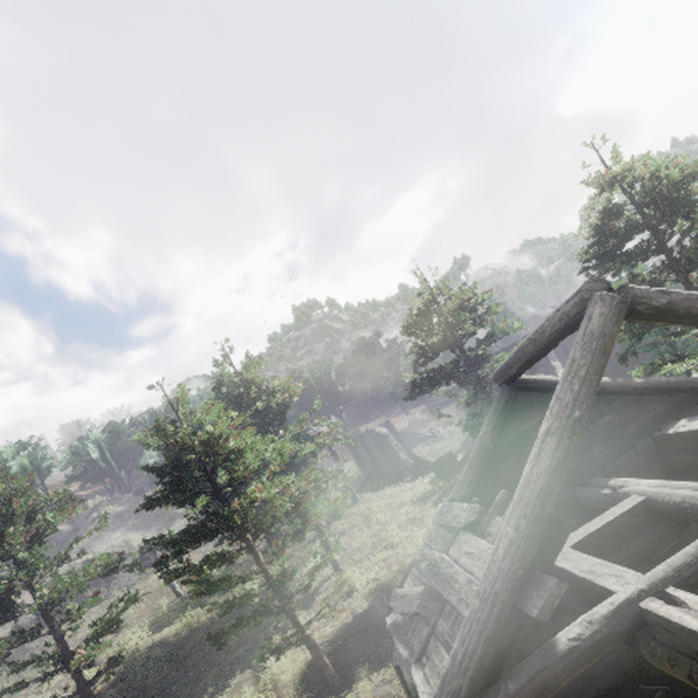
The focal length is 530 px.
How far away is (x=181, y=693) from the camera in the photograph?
1935cm

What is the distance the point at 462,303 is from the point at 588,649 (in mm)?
21500

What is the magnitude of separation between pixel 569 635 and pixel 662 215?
602 inches

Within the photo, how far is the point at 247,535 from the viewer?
49.5ft

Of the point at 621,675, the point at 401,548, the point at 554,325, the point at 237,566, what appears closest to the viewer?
the point at 554,325

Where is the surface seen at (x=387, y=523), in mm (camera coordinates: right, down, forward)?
(2249, 9882, 28708)

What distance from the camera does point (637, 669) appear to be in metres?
9.61

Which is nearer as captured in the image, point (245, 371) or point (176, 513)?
point (245, 371)

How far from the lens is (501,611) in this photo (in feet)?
16.9

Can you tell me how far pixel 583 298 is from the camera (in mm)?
6436

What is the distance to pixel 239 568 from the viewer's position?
34486 mm

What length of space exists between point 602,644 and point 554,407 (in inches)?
100

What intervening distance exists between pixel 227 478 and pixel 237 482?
2.79ft

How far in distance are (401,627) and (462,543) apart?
86.2 inches

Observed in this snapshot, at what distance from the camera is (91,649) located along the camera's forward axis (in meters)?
16.0

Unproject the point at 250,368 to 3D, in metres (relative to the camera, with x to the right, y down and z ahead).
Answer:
(-4.59, 1.07, 25.84)

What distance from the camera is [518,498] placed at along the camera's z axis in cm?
559

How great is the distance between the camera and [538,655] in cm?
511

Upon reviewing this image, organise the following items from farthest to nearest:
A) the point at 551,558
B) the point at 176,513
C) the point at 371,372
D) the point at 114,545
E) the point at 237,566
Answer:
the point at 371,372, the point at 176,513, the point at 114,545, the point at 237,566, the point at 551,558

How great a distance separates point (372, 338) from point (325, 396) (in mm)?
12670

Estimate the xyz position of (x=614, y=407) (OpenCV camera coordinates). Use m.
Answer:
(5.65, 1.28, 10.71)

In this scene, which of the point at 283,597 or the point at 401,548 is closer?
the point at 283,597

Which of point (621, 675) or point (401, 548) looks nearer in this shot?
point (621, 675)
